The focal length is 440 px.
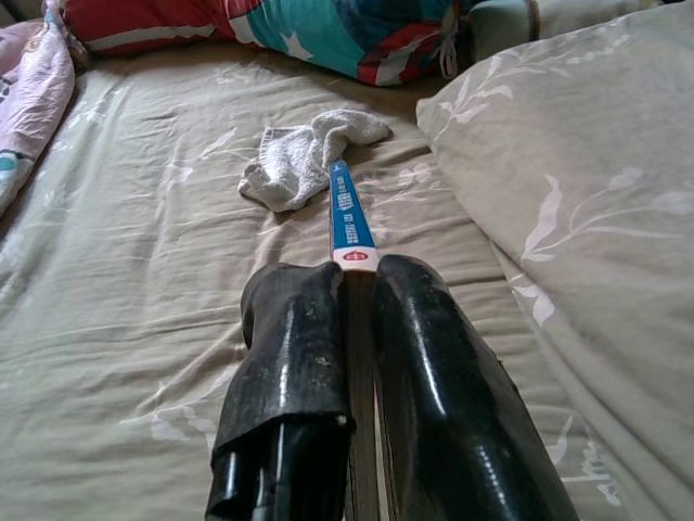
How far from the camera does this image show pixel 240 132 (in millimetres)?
667

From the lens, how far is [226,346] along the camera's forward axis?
17.01 inches

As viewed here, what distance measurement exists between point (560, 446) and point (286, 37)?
66.6cm

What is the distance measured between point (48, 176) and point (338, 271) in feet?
2.55

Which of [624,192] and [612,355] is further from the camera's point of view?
[624,192]

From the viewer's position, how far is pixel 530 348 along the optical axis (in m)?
0.36

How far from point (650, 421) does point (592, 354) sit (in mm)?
51

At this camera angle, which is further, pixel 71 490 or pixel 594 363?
pixel 71 490

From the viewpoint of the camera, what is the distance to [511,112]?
42.4cm

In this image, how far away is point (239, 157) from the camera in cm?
62.8

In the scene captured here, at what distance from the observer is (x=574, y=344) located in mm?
301

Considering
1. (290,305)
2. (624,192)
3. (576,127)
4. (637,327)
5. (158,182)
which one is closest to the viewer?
(290,305)

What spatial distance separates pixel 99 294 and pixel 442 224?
1.343 ft

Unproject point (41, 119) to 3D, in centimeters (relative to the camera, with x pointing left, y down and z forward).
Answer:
(52.6, -23.9, 75.3)

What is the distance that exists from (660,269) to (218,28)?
824mm

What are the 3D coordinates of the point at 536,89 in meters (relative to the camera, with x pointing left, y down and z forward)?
(-0.194, -0.167, 0.425)

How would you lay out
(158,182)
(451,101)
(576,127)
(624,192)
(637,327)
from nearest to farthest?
1. (637,327)
2. (624,192)
3. (576,127)
4. (451,101)
5. (158,182)

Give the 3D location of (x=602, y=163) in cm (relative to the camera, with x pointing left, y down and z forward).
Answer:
(-21.0, -7.5, 34.4)

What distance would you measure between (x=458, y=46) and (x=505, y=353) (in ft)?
1.50

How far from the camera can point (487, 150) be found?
430 millimetres

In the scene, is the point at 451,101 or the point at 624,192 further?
the point at 451,101

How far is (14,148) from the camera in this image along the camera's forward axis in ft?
2.25

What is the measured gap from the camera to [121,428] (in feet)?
1.29
